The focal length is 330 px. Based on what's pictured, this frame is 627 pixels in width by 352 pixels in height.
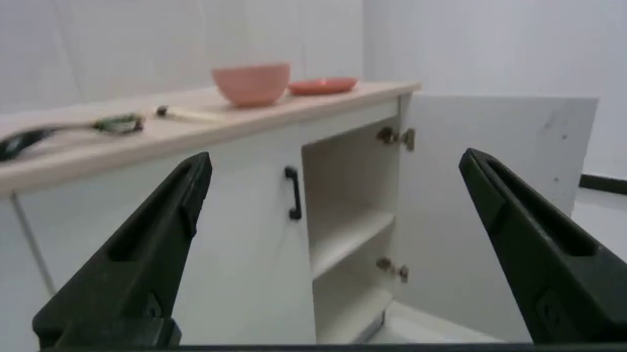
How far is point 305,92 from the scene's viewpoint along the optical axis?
2.399 ft

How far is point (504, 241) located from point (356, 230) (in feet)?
2.605

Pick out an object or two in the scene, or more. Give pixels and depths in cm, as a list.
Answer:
- bowl (251, 82): 57.3 cm

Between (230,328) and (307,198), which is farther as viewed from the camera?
(307,198)

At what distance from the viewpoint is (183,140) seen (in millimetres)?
437

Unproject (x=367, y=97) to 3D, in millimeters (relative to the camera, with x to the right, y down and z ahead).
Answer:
(113, -166, 700)

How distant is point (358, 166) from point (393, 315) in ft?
1.756

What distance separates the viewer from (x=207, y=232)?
49.7cm

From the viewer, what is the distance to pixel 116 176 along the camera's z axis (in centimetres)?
39.1

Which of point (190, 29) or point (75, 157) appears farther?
point (190, 29)

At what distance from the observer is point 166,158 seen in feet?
1.406

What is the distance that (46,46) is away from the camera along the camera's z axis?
789 mm

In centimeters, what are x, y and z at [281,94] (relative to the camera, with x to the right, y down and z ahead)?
(-6.1, -15.4, 62.5)

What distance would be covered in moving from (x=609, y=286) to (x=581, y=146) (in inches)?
29.68

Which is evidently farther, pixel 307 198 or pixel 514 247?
pixel 307 198

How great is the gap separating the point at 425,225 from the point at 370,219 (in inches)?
6.01

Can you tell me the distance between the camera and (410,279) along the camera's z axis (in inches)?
39.12

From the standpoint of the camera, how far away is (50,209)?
13.92 inches
